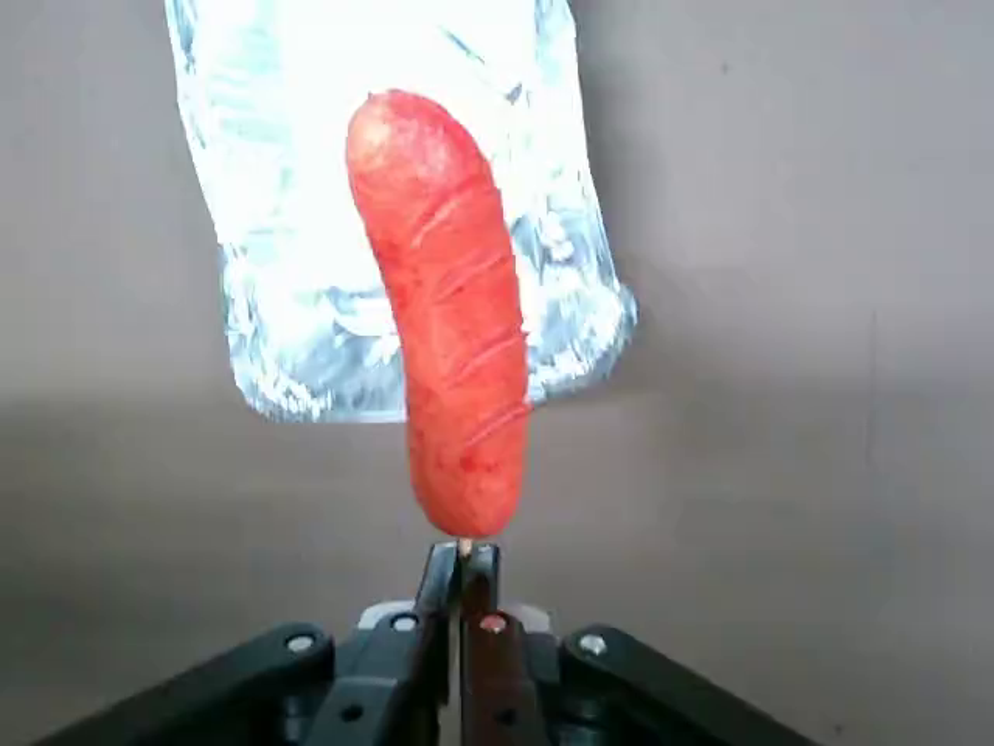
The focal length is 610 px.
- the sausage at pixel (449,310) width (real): 0.024 meters
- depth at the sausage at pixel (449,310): 0.112 meters
